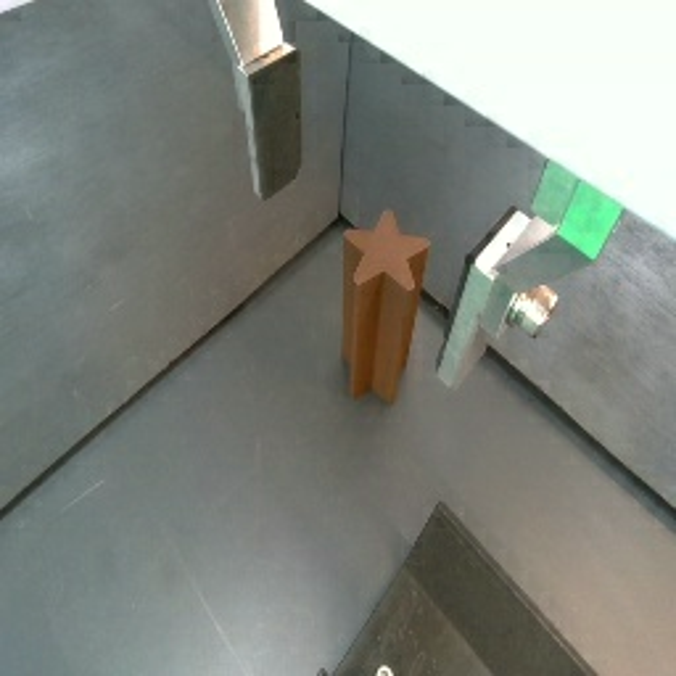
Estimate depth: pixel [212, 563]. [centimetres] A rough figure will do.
27
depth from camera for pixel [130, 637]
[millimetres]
250
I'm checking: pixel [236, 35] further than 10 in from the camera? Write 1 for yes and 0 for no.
0
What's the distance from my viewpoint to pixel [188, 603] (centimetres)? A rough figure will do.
26
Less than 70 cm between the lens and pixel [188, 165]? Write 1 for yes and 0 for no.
1
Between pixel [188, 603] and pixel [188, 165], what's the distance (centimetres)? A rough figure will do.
24
